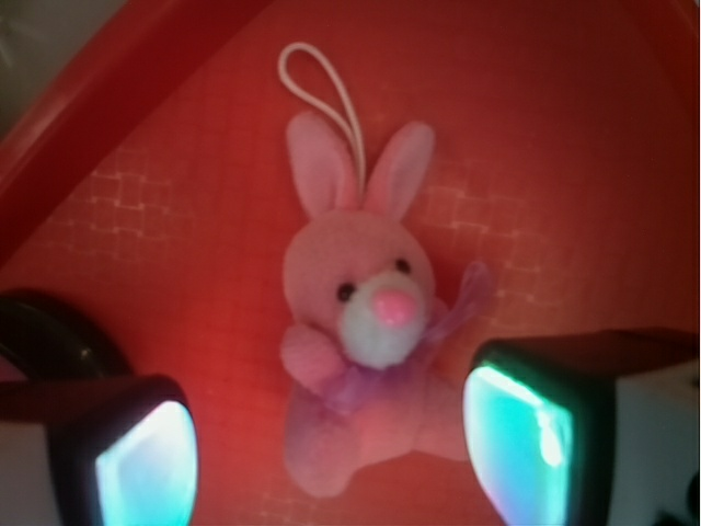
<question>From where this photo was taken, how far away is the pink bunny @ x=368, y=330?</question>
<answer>The pink bunny @ x=368, y=330 sits about 0.065 meters away.</answer>
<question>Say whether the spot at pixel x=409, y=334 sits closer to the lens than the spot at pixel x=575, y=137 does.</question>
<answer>yes</answer>
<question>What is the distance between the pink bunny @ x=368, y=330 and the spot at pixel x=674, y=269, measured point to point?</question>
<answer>It's about 0.094 meters.</answer>
